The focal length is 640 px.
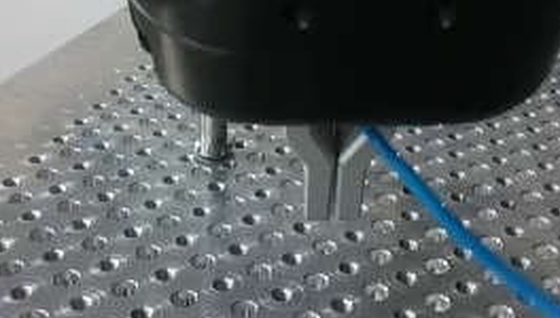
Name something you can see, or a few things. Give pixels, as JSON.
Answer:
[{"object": "blue cable", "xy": [512, 280]}]

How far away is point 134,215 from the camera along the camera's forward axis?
247 mm

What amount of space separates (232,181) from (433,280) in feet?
0.31

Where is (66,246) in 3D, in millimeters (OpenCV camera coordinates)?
(-75, 31, 228)

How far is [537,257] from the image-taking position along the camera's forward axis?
23.5 cm

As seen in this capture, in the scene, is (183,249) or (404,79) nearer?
(404,79)

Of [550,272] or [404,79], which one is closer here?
[404,79]

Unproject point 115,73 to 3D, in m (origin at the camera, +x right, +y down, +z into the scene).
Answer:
(-0.095, -0.050, 0.375)

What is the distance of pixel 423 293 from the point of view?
214mm

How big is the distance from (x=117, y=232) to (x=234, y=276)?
5.0 cm

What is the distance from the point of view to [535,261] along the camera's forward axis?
23.3 centimetres

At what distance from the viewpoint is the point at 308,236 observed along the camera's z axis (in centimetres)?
24.0

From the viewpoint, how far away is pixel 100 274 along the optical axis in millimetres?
215

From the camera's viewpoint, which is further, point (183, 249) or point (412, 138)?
point (412, 138)

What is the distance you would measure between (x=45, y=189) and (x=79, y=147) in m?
0.04

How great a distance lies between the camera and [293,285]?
8.45 inches

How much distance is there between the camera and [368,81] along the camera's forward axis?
8.6 cm
